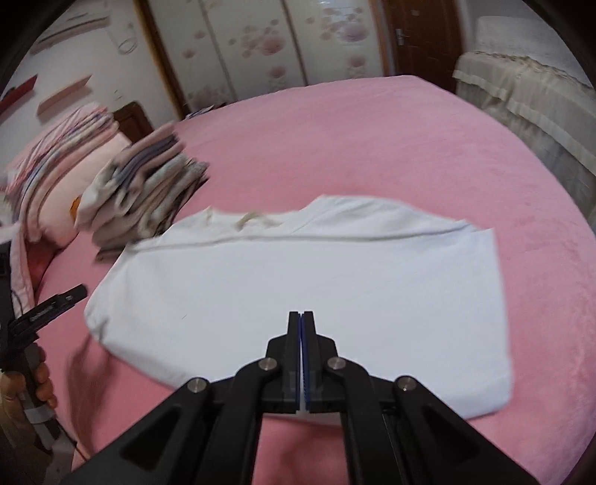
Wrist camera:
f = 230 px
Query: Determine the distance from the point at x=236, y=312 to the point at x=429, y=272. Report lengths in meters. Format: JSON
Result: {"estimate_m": 0.183}
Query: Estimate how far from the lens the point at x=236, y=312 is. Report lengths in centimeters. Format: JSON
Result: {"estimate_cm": 20.6}
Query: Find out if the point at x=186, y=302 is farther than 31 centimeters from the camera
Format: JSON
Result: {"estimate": false}
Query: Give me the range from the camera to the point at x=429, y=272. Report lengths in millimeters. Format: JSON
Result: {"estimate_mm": 183}
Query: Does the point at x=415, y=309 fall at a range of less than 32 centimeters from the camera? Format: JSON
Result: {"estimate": true}
